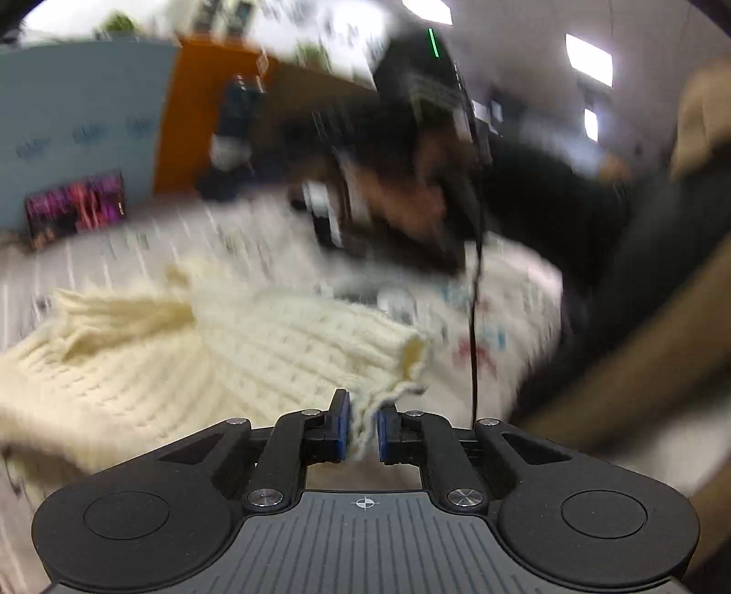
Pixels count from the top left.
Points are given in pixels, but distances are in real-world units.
est. distance the point at (152, 365) to the point at (305, 208):
437 millimetres
distance between the point at (217, 134) and the point at (143, 419):
451 millimetres
farther object (the point at (234, 218) | the point at (143, 419)):
The point at (234, 218)
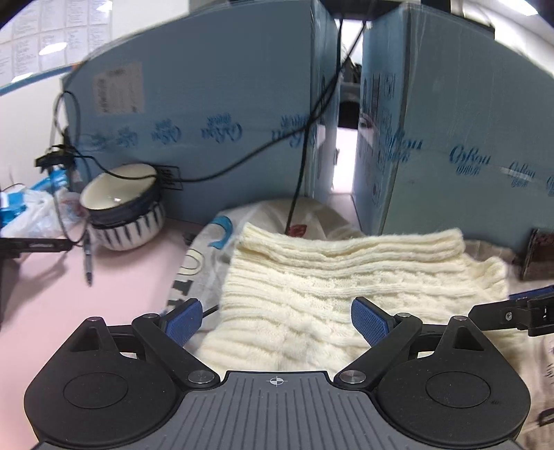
est. distance the point at (206, 357) to the point at (438, 281):
176 millimetres
distance between the point at (439, 276) and the point at (287, 44):
235 millimetres
farther object (the point at (348, 245) | the point at (438, 281)):
The point at (348, 245)
